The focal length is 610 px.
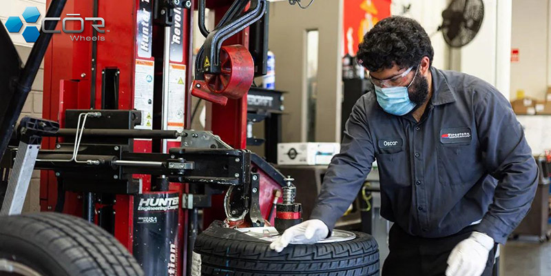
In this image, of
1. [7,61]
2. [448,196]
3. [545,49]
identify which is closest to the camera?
[7,61]

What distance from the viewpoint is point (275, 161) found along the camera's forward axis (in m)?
5.04

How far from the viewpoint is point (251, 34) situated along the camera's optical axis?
2.91m

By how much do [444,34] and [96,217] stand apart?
161 inches

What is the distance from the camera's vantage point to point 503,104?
1828 millimetres

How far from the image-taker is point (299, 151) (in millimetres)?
4812

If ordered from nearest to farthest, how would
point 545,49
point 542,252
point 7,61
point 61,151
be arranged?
point 7,61 → point 61,151 → point 542,252 → point 545,49

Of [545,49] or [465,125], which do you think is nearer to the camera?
[465,125]

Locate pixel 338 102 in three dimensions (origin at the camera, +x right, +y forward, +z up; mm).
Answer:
(534, 5195, 300)

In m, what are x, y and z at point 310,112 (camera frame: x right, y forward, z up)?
(0.31, 5.41, 0.23)

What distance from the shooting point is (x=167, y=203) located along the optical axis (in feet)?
8.52

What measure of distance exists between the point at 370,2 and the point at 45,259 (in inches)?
217

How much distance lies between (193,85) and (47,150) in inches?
24.5

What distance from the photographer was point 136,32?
2.52 metres

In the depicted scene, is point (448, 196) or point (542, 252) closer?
point (448, 196)

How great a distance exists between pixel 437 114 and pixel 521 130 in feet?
0.85

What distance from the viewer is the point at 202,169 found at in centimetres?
225

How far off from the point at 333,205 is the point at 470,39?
157 inches

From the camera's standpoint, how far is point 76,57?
2.63m

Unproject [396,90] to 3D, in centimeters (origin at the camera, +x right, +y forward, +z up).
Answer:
(38, 192, 15)

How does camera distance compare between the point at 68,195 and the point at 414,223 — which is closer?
the point at 414,223

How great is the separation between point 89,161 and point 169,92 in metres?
0.55

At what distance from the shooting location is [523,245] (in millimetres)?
5988
